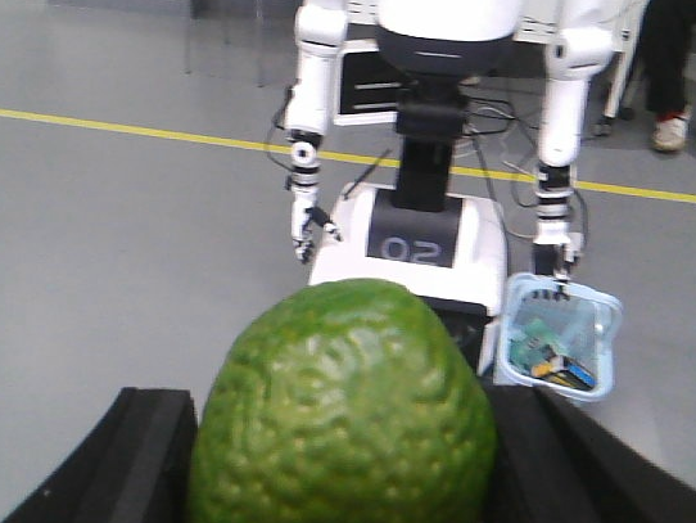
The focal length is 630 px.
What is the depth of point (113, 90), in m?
3.180
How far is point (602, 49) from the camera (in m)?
1.161
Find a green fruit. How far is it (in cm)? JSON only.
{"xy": [343, 450], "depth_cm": 9.4}
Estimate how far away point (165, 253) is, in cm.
208.0
